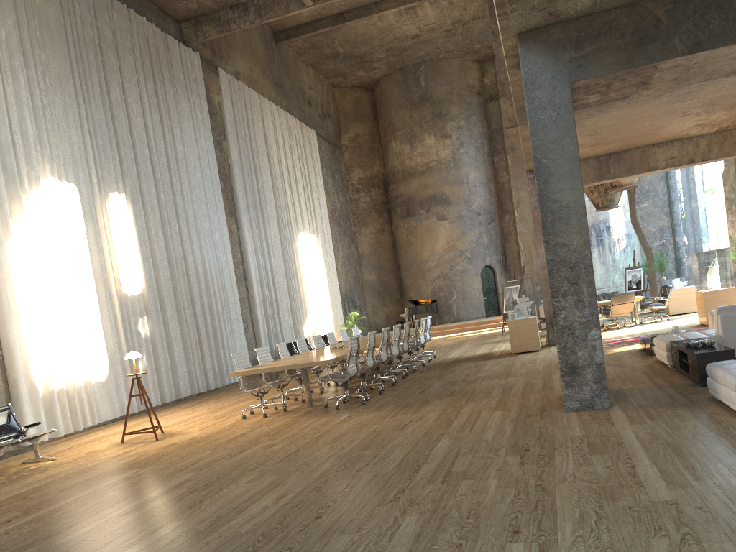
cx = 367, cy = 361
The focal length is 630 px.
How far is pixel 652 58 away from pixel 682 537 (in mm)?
4848

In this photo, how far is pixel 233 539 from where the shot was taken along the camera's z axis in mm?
4129

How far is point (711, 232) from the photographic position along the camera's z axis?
28.6 metres

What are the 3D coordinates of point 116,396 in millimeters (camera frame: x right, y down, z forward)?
(-4749, 659, 11907)

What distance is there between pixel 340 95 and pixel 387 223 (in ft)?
19.9

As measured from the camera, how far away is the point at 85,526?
498 centimetres

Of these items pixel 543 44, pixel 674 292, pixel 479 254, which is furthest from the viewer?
pixel 479 254

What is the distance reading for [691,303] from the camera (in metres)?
17.1

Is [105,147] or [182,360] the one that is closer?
[105,147]

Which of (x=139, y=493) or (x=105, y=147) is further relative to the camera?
(x=105, y=147)

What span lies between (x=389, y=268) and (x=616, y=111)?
2002 cm

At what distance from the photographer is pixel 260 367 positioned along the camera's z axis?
9.43m

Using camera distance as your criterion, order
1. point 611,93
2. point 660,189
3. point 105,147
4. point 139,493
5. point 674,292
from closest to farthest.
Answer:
point 139,493
point 611,93
point 105,147
point 674,292
point 660,189

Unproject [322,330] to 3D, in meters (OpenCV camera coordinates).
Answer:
(-1.63, -1.09, 22.57)

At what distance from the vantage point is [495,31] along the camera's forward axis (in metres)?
20.1

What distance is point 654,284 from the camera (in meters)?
19.4

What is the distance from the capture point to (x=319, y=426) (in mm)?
8004

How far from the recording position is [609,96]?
6881 millimetres

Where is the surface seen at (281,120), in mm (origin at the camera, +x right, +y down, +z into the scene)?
(-2952, -8216, 21531)

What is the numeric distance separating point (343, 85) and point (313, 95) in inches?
133

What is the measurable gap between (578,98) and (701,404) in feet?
11.3

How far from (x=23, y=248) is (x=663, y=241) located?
1697cm

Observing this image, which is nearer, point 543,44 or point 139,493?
point 139,493
